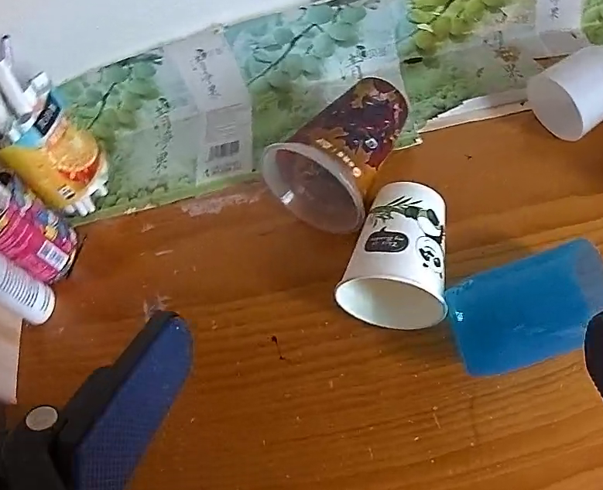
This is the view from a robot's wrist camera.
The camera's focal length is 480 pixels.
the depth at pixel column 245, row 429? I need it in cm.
33.1 cm
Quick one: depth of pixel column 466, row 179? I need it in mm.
374 mm
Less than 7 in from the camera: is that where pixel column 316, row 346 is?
No
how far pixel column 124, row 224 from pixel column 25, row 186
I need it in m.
0.108 m
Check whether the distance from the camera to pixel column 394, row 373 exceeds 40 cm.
No
